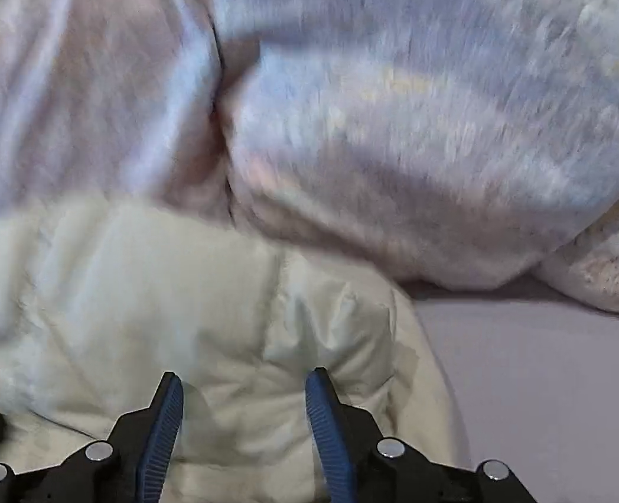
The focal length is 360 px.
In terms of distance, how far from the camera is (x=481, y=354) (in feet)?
0.705

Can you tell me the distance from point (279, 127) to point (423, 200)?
0.096 m

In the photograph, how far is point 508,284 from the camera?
25.9 centimetres

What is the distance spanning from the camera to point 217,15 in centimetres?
19.8

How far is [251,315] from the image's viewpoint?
0.398 feet

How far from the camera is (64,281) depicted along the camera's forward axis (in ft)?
0.408

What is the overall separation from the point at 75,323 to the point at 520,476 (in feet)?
0.779

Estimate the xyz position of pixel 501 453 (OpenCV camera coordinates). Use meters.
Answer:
(0.115, 0.108, 0.163)

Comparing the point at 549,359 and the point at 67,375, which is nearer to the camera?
the point at 67,375

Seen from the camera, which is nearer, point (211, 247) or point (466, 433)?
point (211, 247)

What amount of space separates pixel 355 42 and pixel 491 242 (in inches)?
5.86

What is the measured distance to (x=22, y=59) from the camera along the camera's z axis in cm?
18.6

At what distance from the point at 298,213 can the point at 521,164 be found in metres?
0.144

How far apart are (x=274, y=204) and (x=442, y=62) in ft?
0.449

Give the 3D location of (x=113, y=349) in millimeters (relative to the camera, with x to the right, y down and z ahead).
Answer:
(-71, 35, 116)

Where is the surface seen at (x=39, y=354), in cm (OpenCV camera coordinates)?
(-10.8, 4.0, 11.3)

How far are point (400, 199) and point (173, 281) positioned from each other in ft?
0.469

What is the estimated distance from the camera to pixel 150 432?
0.251ft

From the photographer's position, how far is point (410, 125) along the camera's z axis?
19.9 centimetres

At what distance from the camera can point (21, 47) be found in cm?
18.2

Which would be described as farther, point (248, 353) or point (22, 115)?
point (22, 115)
